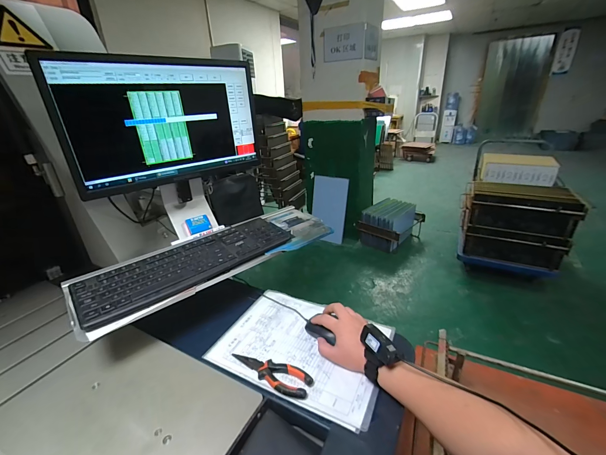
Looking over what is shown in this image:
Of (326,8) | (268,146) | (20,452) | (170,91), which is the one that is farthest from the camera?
(268,146)

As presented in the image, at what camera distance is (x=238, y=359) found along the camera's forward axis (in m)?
0.524

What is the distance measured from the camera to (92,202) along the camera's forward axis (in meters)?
0.765

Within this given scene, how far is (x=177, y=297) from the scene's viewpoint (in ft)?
1.789

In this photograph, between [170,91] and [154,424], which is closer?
[154,424]

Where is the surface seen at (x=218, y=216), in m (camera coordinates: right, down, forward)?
(-0.748, -0.099, 2.501)

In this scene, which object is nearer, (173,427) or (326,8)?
(173,427)

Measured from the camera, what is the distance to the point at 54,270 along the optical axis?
0.828 meters

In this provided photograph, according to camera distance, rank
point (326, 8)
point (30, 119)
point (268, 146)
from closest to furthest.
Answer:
point (30, 119), point (326, 8), point (268, 146)

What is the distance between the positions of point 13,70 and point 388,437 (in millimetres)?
1129

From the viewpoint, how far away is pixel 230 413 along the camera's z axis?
1.413 feet

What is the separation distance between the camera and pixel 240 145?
30.42 inches

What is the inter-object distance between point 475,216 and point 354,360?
6.053 feet

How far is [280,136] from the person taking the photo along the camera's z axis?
276.9 cm

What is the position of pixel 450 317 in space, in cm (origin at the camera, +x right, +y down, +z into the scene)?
(91.0, 55.4, 175.2)

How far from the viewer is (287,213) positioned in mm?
881

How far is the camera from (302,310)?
0.635 m

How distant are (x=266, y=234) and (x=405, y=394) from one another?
1.478 feet

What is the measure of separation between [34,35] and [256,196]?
6.689ft

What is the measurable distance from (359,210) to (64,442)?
244.2cm

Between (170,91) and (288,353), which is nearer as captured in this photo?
(288,353)

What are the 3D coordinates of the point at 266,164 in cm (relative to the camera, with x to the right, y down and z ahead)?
(-35.5, -60.8, 273.5)

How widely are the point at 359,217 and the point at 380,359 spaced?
2278 millimetres
